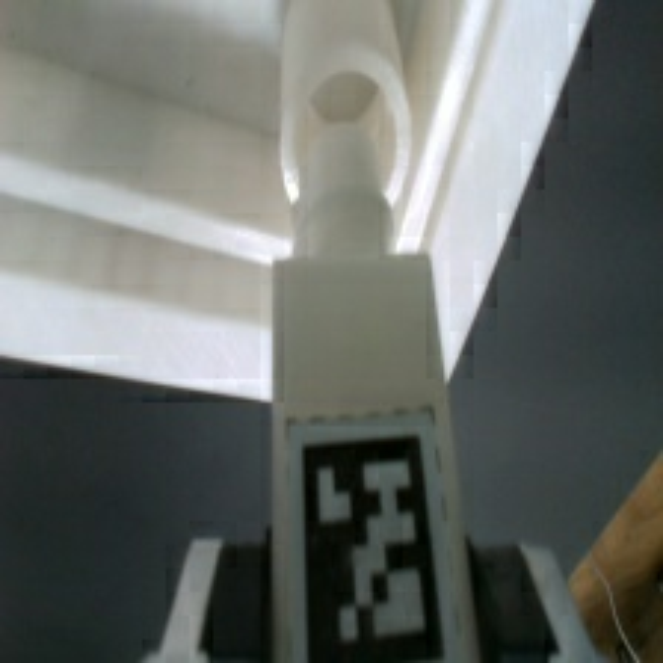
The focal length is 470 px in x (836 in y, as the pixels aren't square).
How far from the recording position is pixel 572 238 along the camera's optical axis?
0.18 meters

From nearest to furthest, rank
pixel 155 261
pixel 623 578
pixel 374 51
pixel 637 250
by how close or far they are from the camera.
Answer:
pixel 374 51
pixel 155 261
pixel 637 250
pixel 623 578

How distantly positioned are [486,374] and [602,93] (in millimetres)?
80

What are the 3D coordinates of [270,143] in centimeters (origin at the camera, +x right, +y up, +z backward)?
(-2.1, 3.3, -14.8)

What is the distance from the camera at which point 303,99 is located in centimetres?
11.2

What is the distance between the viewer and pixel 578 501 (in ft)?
0.84

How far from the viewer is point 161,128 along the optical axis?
137 millimetres

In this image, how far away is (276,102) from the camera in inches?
5.66

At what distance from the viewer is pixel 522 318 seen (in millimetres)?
192

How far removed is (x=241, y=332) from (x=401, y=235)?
5.1 centimetres

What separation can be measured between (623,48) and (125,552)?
253 mm

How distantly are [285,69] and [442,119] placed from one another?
0.04m

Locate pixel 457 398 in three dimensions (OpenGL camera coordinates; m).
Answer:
(0.055, -0.018, -0.211)

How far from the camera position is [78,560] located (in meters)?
0.25

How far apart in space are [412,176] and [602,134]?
7.4cm

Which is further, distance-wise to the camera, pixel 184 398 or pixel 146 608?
pixel 146 608

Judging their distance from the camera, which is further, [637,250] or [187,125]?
[637,250]

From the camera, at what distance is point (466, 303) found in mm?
143

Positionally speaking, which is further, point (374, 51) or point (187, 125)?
point (187, 125)

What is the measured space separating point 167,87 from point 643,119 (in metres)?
0.15

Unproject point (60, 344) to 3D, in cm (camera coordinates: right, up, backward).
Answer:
(-8.2, -0.3, -13.9)

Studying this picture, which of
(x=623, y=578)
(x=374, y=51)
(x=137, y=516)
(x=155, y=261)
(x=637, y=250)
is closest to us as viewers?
(x=374, y=51)

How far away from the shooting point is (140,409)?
202 mm
